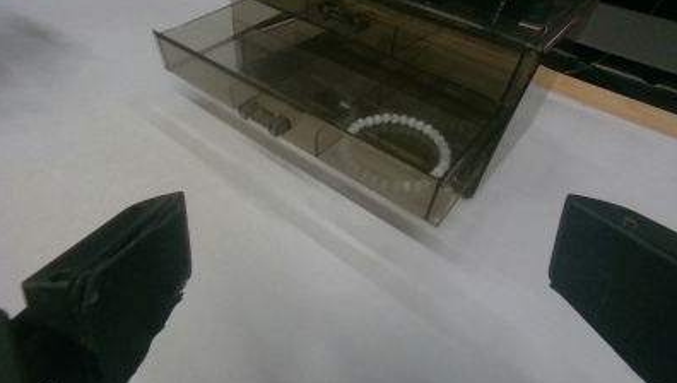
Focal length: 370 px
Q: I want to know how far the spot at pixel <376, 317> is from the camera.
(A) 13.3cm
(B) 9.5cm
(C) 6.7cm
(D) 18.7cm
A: D
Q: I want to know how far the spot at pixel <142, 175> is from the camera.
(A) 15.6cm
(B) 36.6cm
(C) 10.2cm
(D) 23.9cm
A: D
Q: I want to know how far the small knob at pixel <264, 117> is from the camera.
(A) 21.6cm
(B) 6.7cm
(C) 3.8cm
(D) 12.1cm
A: A
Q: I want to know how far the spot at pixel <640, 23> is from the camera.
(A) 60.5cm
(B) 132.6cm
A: B
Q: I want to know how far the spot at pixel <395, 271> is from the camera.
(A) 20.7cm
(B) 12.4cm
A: A
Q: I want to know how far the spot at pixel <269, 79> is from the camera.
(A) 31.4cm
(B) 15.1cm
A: A
